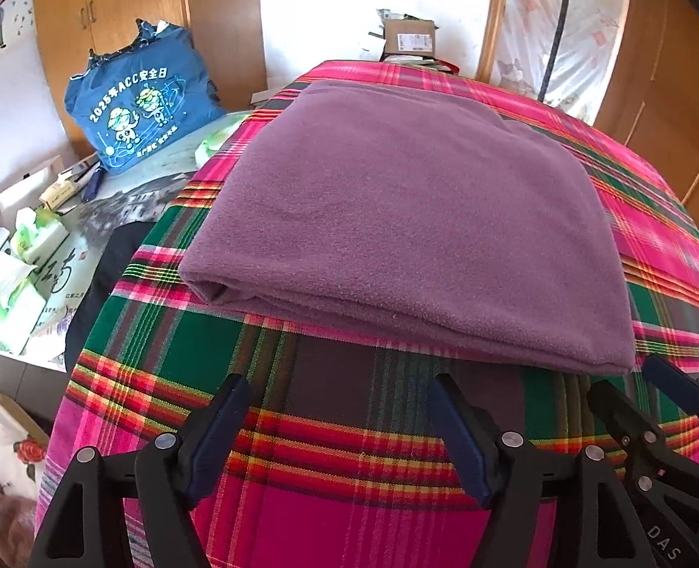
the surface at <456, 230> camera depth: 12 cm.
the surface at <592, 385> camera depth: 11 cm.
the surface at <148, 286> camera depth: 15 cm.
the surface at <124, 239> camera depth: 27 cm.
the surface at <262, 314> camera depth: 14 cm.
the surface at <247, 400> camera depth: 11 cm.
